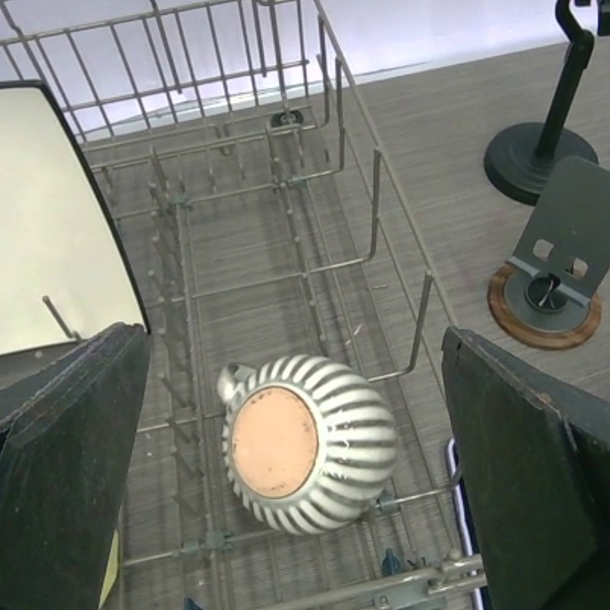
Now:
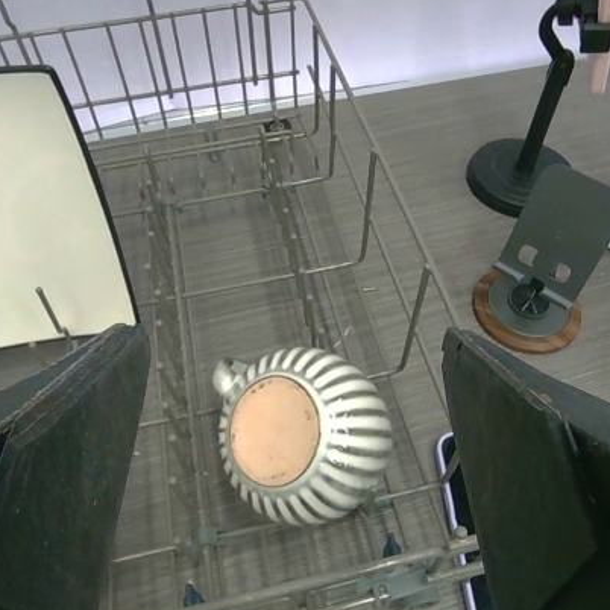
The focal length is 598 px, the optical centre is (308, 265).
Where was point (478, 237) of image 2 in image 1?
[496, 228]
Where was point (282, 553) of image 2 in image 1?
[292, 554]
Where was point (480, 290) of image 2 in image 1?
[495, 284]
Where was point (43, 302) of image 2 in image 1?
[50, 309]
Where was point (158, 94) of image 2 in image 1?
[166, 90]
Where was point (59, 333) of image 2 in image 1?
[69, 337]
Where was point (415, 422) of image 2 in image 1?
[424, 422]
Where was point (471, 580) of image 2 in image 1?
[479, 588]
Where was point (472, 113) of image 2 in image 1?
[491, 95]
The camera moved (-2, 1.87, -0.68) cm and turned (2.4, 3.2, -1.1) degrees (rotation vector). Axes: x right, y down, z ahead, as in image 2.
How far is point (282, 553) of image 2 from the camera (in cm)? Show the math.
Same point in image 1: (292, 554)
Lens distortion: small
Without the rotation = (292, 554) rotated by (-2.4, -3.2, 1.1) degrees = (252, 586)
Shift in y = 586 - 553 = 33 px
Pixels from centre = 586 - 265 = 321 px
Depth = (focal length * move down - pixels from centre * move ahead) / shift = (598 * 1.87 - 321 * (-0.68)) / 33 = (1118.26 - (-218.28)) / 33 = 1336.54 / 33 = 40.5 cm
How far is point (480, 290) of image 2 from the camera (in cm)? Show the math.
Same point in image 1: (495, 284)
Lens distortion: small
Without the rotation = (495, 284) rotated by (-2.4, -3.2, 1.1) degrees = (459, 312)
Shift in y = 312 - 290 = 22 px
Pixels from centre = 312 - 265 = 47 px
Depth = (focal length * move down - pixels from centre * move ahead) / shift = (598 * 1.87 - 47 * (-0.68)) / 22 = (1118.26 - (-31.96)) / 22 = 1150.22 / 22 = 52.3 cm
